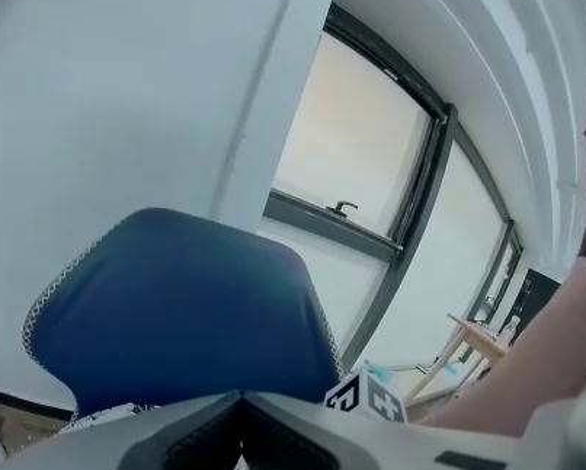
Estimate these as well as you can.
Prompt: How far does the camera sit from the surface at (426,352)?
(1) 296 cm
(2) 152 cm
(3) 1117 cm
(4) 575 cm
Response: (2) 152 cm

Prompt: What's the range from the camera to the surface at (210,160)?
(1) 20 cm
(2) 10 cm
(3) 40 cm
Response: (3) 40 cm

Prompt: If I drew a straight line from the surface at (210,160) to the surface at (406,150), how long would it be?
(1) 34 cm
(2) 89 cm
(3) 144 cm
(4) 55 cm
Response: (2) 89 cm

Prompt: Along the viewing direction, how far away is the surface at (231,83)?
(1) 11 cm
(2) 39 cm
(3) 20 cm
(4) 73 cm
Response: (2) 39 cm

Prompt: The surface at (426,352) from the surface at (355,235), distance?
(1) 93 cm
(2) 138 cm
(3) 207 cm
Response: (2) 138 cm

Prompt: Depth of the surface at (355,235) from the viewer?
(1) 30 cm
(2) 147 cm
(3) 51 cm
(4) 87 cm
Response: (4) 87 cm

